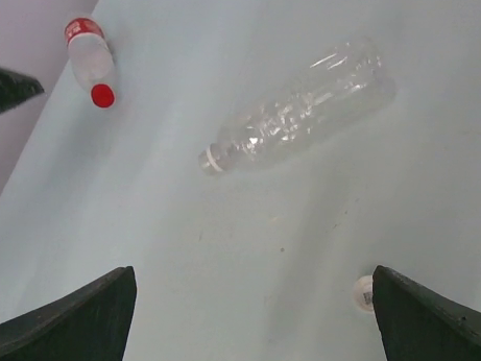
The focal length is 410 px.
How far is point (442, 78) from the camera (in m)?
0.376
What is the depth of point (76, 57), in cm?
64.8
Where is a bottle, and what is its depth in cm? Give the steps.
Position in the image: (345, 85)
Opposite edges: (200, 166), (381, 63)
Span in pixels = √((381 - 200)² + (166 - 63)²) = 208 px
True span ≈ 22.9 cm
Depth = focal length · true span / span in pixels = 410 · 22.9 / 208 = 45.1 cm
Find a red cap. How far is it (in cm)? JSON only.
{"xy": [101, 93], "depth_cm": 59.5}
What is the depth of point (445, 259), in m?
0.325
